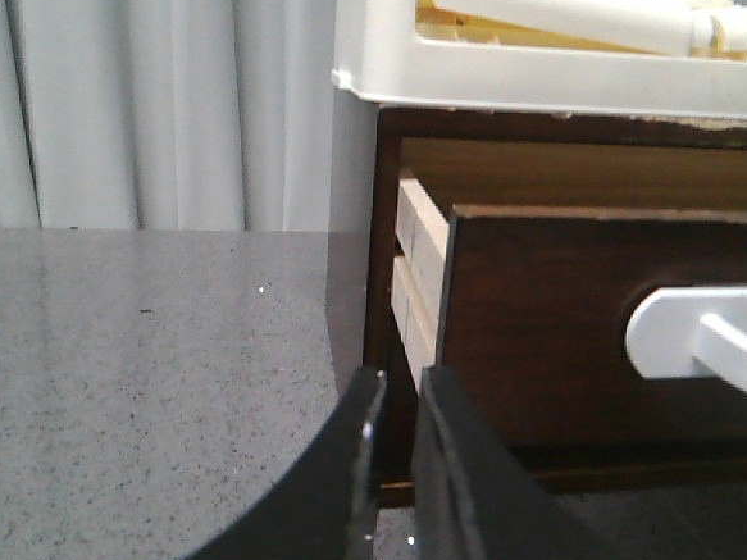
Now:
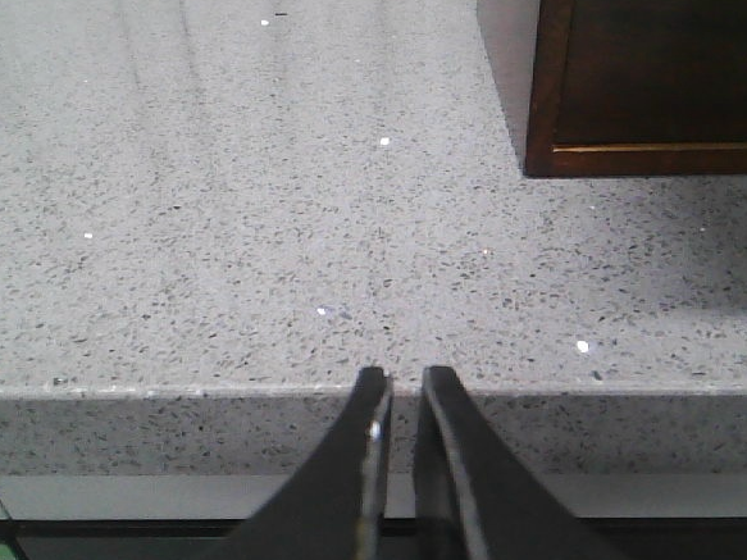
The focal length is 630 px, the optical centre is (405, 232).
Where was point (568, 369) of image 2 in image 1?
out of view
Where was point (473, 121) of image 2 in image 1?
hidden
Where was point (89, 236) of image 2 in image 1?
out of view
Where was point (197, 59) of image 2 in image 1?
[59, 370]
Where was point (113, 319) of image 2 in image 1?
out of view
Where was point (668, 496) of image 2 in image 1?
out of view
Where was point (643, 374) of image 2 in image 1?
out of view
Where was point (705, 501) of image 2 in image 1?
out of view
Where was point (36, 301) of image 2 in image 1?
out of view
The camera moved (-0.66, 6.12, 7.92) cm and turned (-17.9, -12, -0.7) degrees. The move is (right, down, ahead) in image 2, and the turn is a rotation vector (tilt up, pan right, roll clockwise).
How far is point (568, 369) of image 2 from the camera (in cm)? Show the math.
Match in image 1: out of view, so can't triangulate
Estimated depth ≈ 19.1 cm
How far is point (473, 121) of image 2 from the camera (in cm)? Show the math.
Match in image 1: hidden, so can't triangulate
Estimated depth ≈ 33.6 cm
